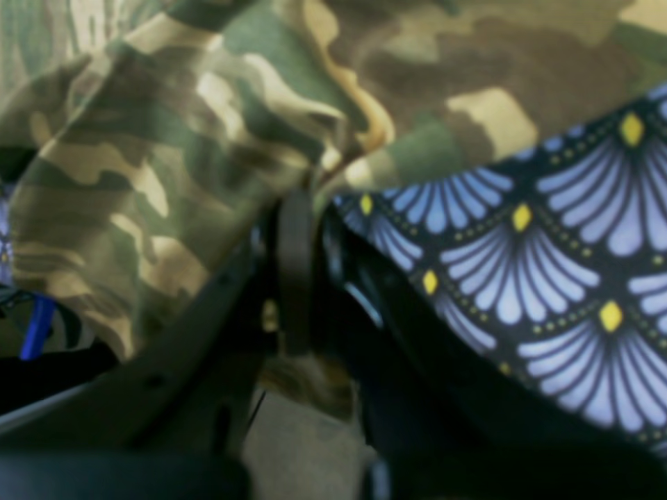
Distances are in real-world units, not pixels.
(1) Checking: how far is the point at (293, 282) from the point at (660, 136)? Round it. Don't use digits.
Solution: eight centimetres
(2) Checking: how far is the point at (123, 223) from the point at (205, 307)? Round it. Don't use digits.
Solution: eleven centimetres
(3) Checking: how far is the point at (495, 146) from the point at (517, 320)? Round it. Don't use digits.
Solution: four centimetres
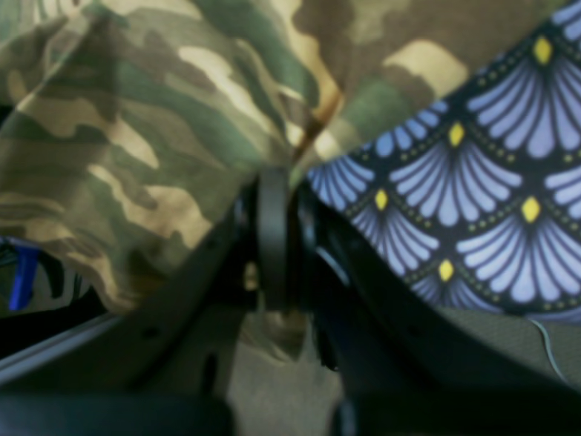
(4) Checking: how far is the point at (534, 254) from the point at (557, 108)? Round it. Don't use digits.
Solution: four centimetres
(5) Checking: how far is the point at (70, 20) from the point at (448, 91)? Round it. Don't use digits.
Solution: fifteen centimetres
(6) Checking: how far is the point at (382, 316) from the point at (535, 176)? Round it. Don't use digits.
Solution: six centimetres
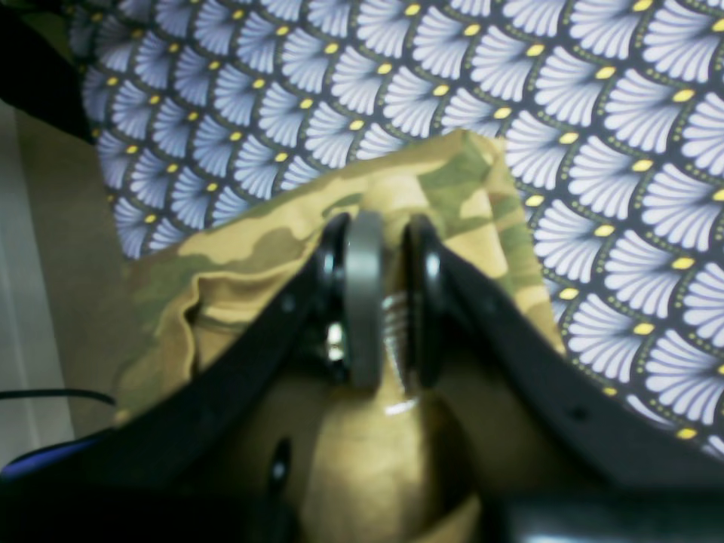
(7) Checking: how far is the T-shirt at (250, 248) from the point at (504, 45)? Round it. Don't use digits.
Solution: thirteen centimetres
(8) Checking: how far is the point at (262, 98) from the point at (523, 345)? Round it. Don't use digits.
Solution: eighteen centimetres
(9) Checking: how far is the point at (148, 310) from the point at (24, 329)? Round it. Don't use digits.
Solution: one hundred thirty-five centimetres
